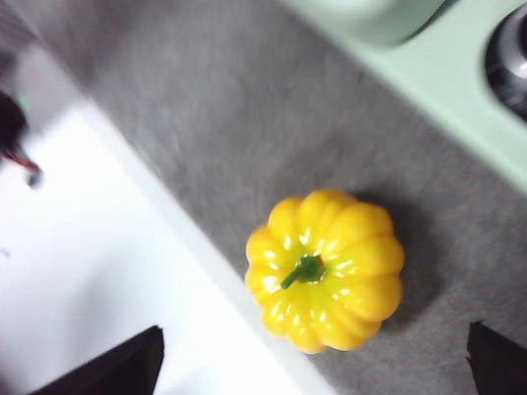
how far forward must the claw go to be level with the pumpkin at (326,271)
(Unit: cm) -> 8.2
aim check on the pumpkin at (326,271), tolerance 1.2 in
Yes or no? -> yes
